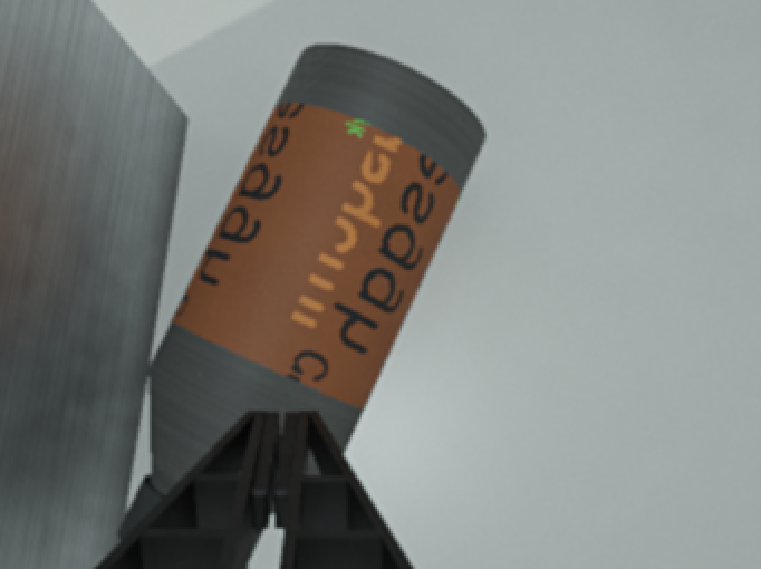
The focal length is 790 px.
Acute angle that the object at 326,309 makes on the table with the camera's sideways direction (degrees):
66
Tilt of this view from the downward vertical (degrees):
11
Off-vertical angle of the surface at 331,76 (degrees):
68
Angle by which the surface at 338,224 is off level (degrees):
15
